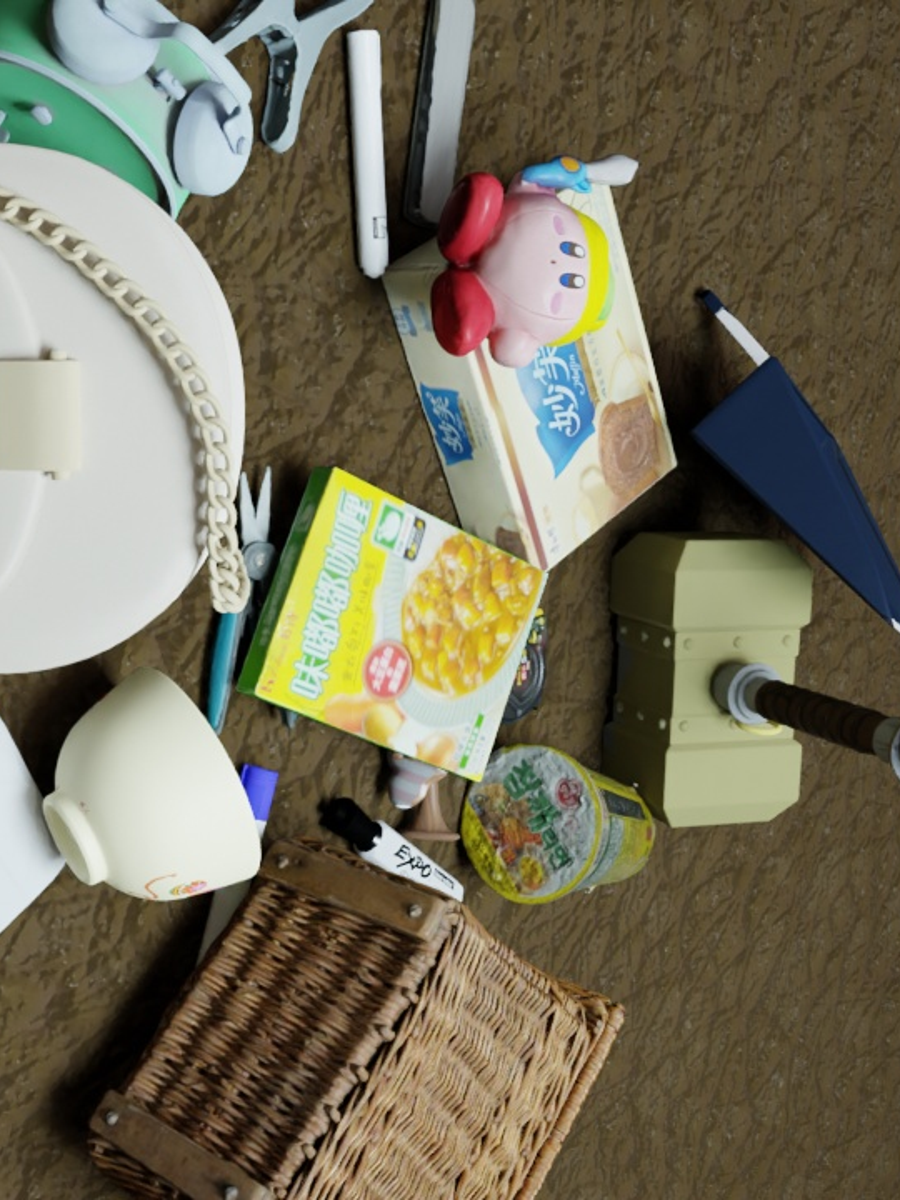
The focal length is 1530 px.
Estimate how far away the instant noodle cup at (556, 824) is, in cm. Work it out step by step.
Opposite edges: (459, 824), (654, 824)
Actual size: about 12.6 cm
Apparent size = 654 - 459 = 195 px
Distance from the camera = focal length * actual size / apparent size = 1530 * 12.6 / 195 = 98.9 cm
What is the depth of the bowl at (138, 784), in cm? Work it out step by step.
Opposite edges: (118, 682), (228, 886)
Actual size: about 11.4 cm
Apparent size = sqrt((228 - 118)^2 + (886 - 682)^2) = 232 px
Distance from the camera = focal length * actual size / apparent size = 1530 * 11.4 / 232 = 75.2 cm
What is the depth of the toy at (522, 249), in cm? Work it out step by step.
Opposite edges: (528, 166), (528, 363)
Actual size: about 10.9 cm
Apparent size = 363 - 166 = 197 px
Distance from the camera = focal length * actual size / apparent size = 1530 * 10.9 / 197 = 84.7 cm
